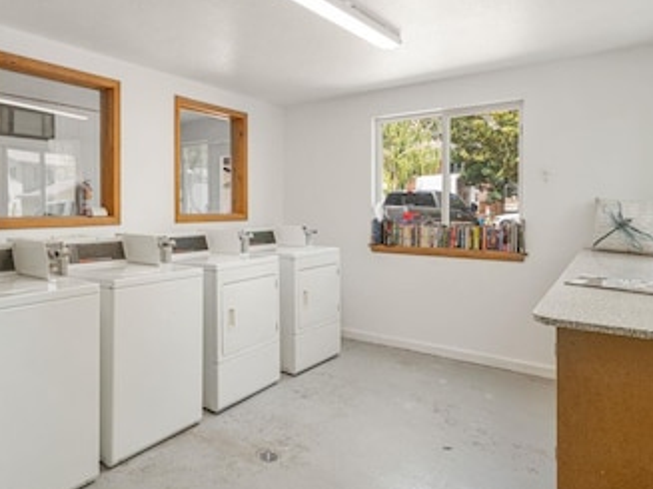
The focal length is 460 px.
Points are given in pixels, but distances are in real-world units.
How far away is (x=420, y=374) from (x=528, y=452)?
1142 mm

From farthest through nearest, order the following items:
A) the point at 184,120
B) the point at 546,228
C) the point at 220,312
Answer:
1. the point at 184,120
2. the point at 546,228
3. the point at 220,312

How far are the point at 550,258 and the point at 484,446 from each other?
1816 millimetres

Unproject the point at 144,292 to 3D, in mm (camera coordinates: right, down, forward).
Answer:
(-988, 259, 2334)

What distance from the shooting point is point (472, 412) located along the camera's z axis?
3.37 m

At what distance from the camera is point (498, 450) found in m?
2.91

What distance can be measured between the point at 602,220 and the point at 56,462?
3792 millimetres

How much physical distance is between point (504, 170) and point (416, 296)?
1305mm

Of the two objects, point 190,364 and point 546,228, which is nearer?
point 190,364

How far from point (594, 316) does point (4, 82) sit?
4.23 meters

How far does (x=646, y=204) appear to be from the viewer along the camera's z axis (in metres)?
3.77

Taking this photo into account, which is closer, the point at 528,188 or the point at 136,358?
the point at 136,358

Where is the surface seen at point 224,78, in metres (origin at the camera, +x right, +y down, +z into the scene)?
(-0.91, -1.44, 3.82)

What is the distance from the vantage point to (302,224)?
5059mm

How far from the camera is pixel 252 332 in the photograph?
3.27 m

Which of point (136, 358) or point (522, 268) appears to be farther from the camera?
point (522, 268)

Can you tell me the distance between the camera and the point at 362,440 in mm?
2825

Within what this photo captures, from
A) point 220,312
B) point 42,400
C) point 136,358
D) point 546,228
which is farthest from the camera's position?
point 546,228

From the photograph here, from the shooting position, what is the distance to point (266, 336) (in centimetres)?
341

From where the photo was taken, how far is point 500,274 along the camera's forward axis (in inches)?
170

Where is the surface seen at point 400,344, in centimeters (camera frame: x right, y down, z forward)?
(58, 90, 468)

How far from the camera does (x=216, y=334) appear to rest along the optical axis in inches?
116

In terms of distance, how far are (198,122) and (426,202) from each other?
10.2ft
